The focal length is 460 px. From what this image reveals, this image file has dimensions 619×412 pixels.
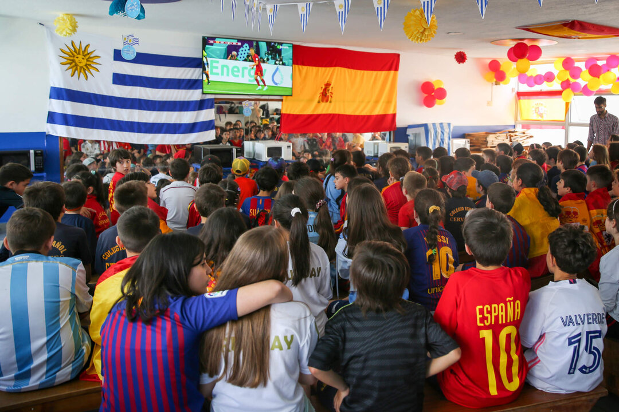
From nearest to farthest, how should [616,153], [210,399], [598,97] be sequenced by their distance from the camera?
[210,399] → [616,153] → [598,97]

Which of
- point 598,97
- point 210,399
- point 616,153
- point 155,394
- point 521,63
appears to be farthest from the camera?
point 521,63

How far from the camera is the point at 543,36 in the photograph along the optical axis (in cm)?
790

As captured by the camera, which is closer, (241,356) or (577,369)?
(241,356)

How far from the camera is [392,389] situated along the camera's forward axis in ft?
5.69

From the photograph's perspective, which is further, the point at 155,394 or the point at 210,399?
the point at 210,399

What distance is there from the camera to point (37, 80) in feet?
21.3

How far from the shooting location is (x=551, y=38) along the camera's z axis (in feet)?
26.2

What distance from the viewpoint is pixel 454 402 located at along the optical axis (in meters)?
2.11

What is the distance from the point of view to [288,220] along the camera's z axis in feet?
8.90

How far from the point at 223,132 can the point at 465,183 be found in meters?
5.65

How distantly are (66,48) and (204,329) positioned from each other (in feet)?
20.8

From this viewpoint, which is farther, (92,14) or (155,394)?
(92,14)

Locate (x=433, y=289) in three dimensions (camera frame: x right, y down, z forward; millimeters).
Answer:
(702, 474, 2633)

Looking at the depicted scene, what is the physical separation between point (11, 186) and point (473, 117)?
9995 millimetres

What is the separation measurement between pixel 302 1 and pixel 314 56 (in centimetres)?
356

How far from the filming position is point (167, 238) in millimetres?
1637

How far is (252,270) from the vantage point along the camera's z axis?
1.68m

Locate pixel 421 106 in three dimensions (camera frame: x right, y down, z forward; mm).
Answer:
(2489, -2222, 10297)

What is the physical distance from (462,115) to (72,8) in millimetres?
8495

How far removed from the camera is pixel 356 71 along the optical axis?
29.9 ft

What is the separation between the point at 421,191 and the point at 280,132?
6.00 metres

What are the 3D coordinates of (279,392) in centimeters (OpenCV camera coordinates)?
(-11, 67, 167)
